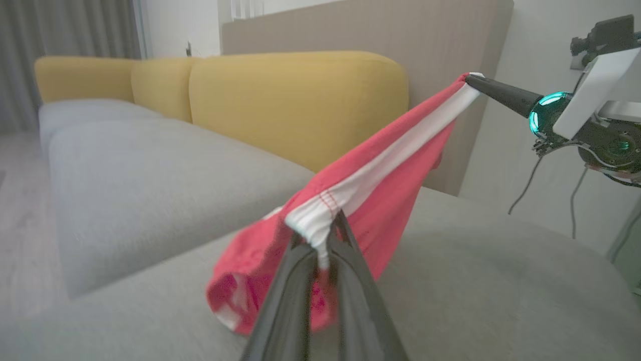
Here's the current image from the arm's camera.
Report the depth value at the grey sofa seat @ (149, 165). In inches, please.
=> Depth: 23.1 in.
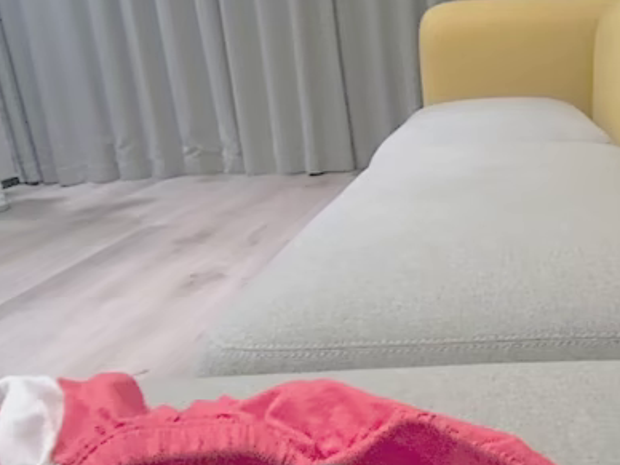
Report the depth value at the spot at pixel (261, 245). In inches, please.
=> Depth: 100.4 in.
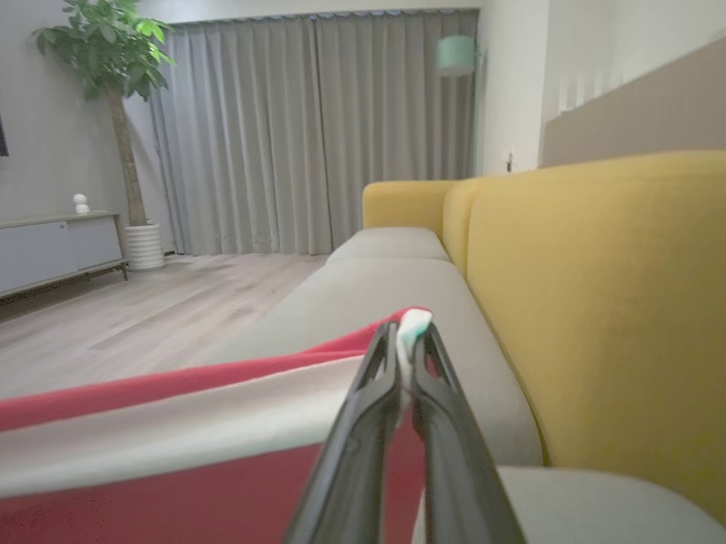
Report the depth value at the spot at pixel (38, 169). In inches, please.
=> Depth: 103.8 in.
